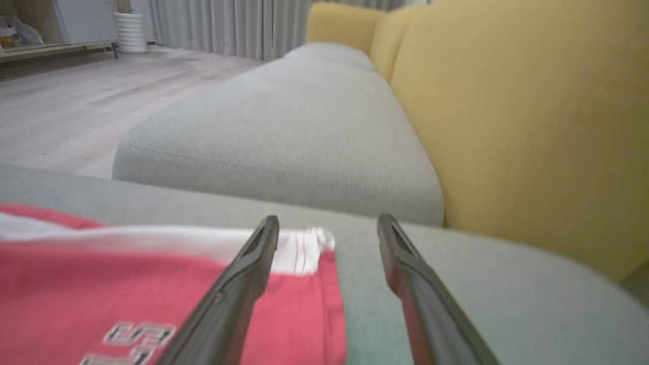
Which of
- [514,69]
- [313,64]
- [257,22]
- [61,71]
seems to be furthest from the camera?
[257,22]

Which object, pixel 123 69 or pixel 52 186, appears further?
pixel 123 69

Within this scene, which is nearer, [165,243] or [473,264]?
[165,243]

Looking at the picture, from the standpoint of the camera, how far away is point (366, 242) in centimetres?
22.2

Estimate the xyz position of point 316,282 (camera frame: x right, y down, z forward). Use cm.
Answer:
(-0.6, 5.6, 17.4)

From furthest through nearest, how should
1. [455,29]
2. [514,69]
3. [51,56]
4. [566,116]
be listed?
[51,56]
[455,29]
[514,69]
[566,116]

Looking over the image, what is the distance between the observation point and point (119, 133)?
111.3 centimetres

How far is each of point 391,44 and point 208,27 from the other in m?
2.735

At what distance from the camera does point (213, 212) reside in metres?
0.247

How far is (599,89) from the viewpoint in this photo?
0.839 feet

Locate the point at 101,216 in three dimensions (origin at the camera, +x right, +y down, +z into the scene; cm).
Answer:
(-19.5, 1.2, 21.3)

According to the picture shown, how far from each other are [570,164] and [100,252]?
1.570 ft

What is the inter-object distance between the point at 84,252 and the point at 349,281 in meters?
0.177

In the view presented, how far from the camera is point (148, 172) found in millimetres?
372

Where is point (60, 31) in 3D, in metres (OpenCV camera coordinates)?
(-1.961, -1.270, 1.710)

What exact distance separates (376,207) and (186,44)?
3781 millimetres

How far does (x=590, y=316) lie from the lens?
0.189 metres

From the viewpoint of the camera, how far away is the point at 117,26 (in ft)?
7.476

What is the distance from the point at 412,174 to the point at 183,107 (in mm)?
432

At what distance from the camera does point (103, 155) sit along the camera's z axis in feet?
3.136

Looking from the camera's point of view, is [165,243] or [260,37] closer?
[165,243]

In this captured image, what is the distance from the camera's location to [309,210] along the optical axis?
0.896 feet

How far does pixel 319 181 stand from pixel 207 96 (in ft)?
1.143
